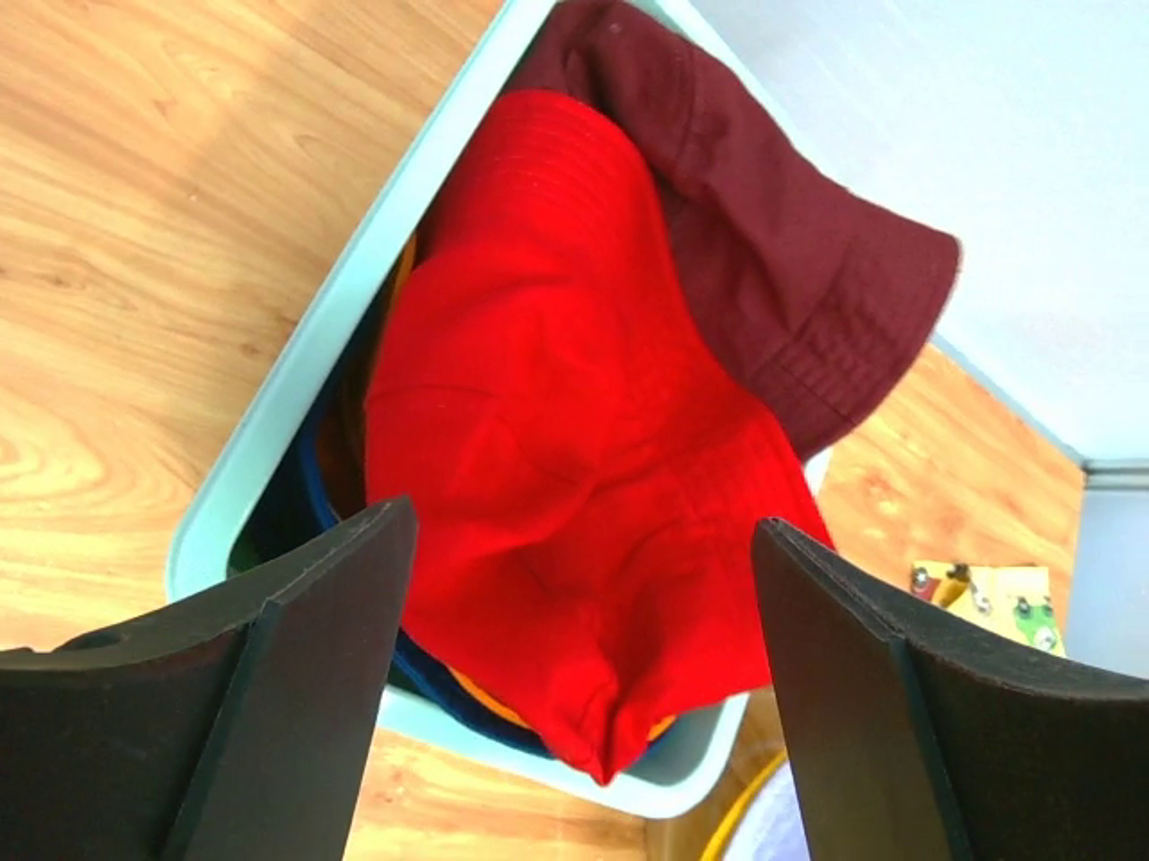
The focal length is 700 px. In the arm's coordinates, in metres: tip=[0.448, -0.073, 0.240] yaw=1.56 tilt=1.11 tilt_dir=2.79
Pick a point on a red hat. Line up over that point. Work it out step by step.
Red hat: at (587, 467)
Spot straight below the gripper: (466, 523)
Gap right in the picture ≈ 0.068 m
Gap up in the picture ≈ 0.024 m
Picture right, in the arm's axes = (cos(yaw), sin(yaw)) = (cos(1.56), sin(1.56)) = (0.011, 1.000)
Picture up, in the arm's axes = (-sin(yaw), cos(yaw)) = (-1.000, 0.011)
Move = gap right × picture right + gap up × picture up = 0.068 × (0.011, 1.000) + 0.024 × (-1.000, 0.011) = (-0.023, 0.068) m
New position = tip + move = (0.448, -0.073) + (-0.023, 0.068) = (0.425, -0.005) m
Distance to move = √((-0.023)² + 0.068²) = 0.072 m
Lined up before the move (within 0.02 m)? 0.072 ≥ 0.02, so no
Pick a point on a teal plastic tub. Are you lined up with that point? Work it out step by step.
Teal plastic tub: at (675, 775)
Spot straight below the gripper: (466, 523)
Gap right in the picture ≈ 0.103 m
Gap up in the picture ≈ -0.093 m
Picture right, in the arm's axes = (cos(yaw), sin(yaw)) = (cos(1.56), sin(1.56)) = (0.011, 1.000)
Picture up, in the arm's axes = (-sin(yaw), cos(yaw)) = (-1.000, 0.011)
Move = gap right × picture right + gap up × picture up = 0.103 × (0.011, 1.000) + (-0.093) × (-1.000, 0.011) = (0.094, 0.102) m
New position = tip + move = (0.448, -0.073) + (0.094, 0.102) = (0.542, 0.029) m
Distance to move = √(0.094² + 0.102²) = 0.139 m
Lined up (within 0.02 m)? 0.139 ≥ 0.02, so no
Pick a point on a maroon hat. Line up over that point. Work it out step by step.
Maroon hat: at (815, 287)
Spot straight below the gripper: (466, 523)
Gap right in the picture ≈ 0.158 m
Gap up in the picture ≈ 0.105 m
Picture right, in the arm's axes = (cos(yaw), sin(yaw)) = (cos(1.56), sin(1.56)) = (0.011, 1.000)
Picture up, in the arm's axes = (-sin(yaw), cos(yaw)) = (-1.000, 0.011)
Move = gap right × picture right + gap up × picture up = 0.158 × (0.011, 1.000) + 0.105 × (-1.000, 0.011) = (-0.103, 0.159) m
New position = tip + move = (0.448, -0.073) + (-0.103, 0.159) = (0.345, 0.086) m
Distance to move = √((-0.103)² + 0.159²) = 0.189 m
Lined up before the move (within 0.02 m)? 0.189 ≥ 0.02, so no
